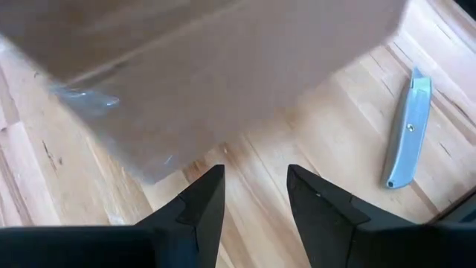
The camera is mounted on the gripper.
Prompt: Tell me how far the end effector's fingertips are from the grey utility knife at column 410, row 119.
Response: roughly 25.6 cm

